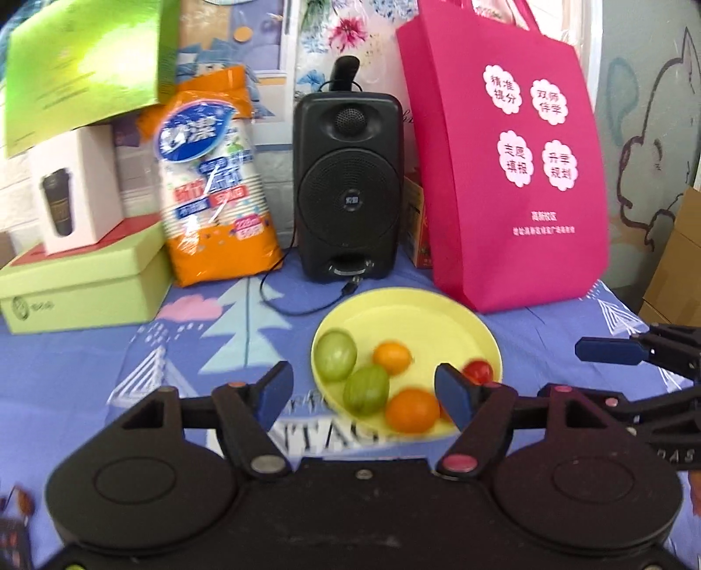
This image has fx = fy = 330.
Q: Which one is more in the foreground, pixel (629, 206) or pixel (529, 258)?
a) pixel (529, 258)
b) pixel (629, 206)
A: a) pixel (529, 258)
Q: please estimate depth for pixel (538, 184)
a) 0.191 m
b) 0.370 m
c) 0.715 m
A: b) 0.370 m
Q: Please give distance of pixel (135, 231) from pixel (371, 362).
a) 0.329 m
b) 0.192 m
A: a) 0.329 m
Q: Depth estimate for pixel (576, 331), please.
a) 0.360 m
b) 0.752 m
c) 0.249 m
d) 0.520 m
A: a) 0.360 m
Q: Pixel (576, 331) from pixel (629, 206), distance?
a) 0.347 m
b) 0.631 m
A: b) 0.631 m
